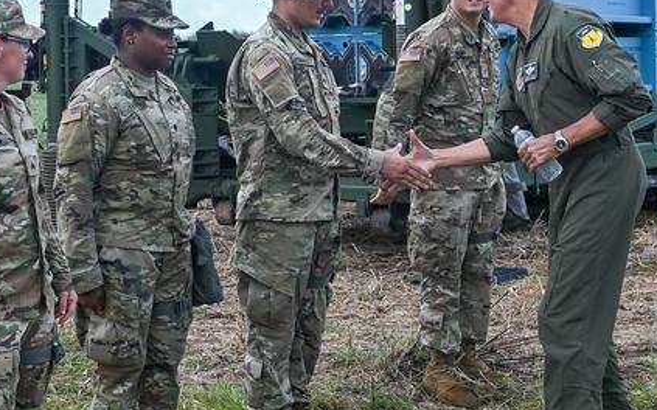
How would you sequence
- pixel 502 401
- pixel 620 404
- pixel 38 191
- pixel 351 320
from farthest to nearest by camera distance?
pixel 351 320, pixel 502 401, pixel 620 404, pixel 38 191

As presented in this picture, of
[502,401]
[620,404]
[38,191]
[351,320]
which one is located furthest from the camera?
[351,320]

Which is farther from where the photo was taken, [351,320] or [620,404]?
[351,320]

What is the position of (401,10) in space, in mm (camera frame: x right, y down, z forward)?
(482, -1283, 8802)

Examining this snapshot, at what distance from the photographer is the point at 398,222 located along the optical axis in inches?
353

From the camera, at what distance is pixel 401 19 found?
29.0ft

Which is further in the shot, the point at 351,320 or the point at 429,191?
the point at 351,320

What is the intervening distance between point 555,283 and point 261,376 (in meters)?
1.20

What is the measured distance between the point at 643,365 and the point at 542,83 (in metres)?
2.15

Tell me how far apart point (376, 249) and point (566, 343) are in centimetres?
506

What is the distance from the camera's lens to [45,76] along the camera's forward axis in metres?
11.1

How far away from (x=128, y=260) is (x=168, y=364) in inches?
16.9

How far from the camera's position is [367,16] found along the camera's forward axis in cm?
984

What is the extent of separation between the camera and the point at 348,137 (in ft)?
31.4

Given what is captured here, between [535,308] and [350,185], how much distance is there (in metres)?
1.93

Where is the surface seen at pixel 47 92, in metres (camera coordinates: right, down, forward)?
(-2.24, -0.90, 10.99)

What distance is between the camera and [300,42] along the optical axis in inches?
200

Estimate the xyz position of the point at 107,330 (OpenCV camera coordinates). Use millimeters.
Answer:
(-711, 406, 4406)

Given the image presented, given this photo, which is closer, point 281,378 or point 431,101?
point 281,378

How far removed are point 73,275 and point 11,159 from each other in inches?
24.1

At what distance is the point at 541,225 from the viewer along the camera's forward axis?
998 centimetres

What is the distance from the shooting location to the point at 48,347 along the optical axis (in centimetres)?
392

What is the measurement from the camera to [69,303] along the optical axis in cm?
412
